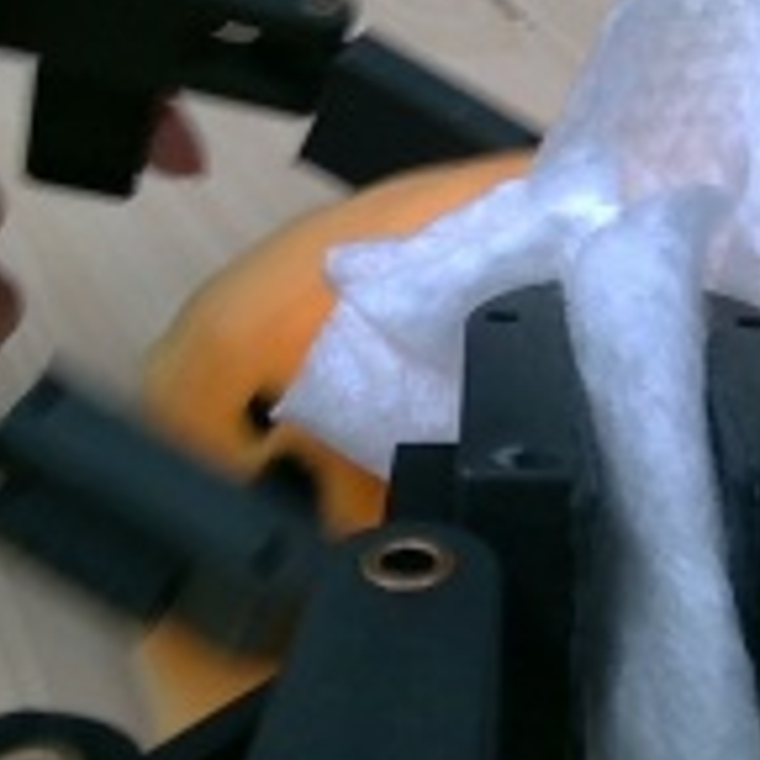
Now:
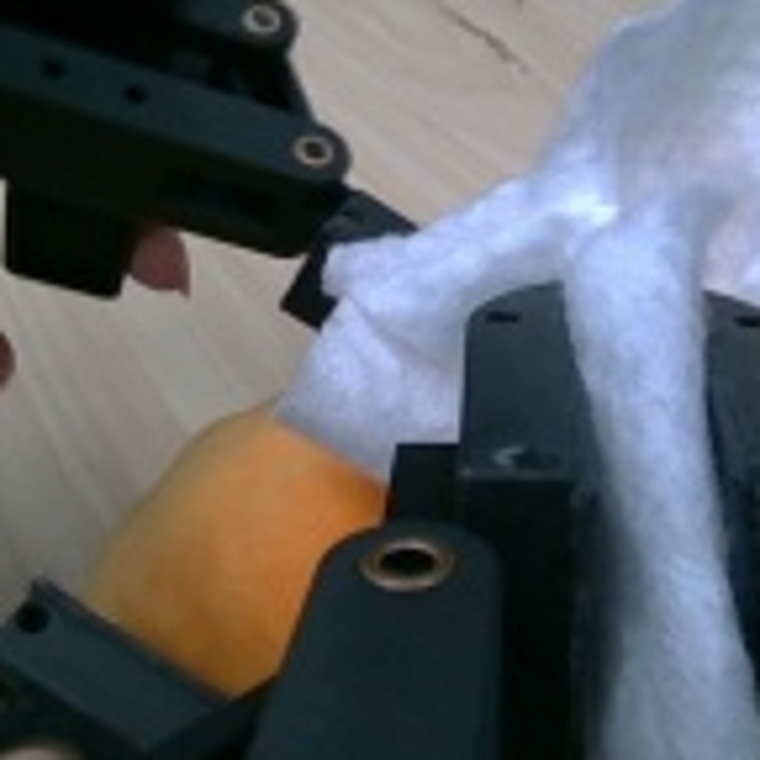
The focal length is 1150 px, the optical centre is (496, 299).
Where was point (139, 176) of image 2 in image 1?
moved
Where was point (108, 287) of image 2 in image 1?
moved
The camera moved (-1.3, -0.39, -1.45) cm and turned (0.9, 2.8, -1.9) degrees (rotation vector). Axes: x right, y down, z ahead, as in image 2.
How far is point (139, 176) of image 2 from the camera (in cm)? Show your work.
In image 1: it moved, so can't triangulate
Depth by eye ~ 14.7 cm
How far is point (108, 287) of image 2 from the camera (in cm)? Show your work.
In image 1: it moved, so can't triangulate
Depth by eye ~ 17.4 cm
